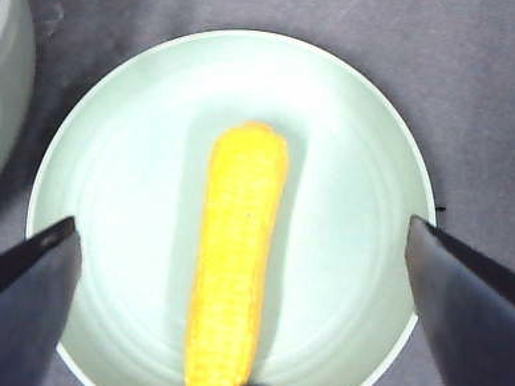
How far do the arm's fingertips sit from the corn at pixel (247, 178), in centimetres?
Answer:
15.1
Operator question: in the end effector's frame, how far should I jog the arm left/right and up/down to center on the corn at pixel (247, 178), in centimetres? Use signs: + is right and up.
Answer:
(0.2, -5.8)
